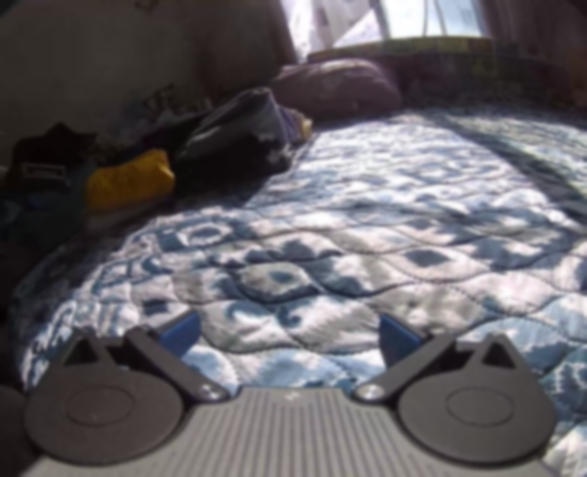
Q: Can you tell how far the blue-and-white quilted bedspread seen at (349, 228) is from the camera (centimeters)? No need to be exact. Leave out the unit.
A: 25
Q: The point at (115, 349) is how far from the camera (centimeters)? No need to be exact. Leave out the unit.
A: 7
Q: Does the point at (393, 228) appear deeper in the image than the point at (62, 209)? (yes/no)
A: No.
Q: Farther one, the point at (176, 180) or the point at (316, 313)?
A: point at (176, 180)
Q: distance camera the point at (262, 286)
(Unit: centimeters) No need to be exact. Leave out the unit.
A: 20
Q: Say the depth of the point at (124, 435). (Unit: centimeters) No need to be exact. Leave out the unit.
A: 4
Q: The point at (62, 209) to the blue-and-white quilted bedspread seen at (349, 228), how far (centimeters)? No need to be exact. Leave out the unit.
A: 119
